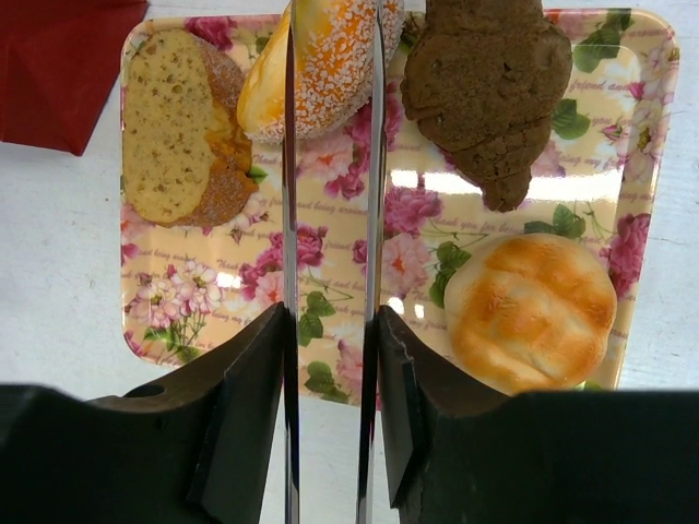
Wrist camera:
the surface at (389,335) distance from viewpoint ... 0.113 m.
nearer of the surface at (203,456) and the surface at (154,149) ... The surface at (203,456).
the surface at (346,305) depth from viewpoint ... 0.255 m.
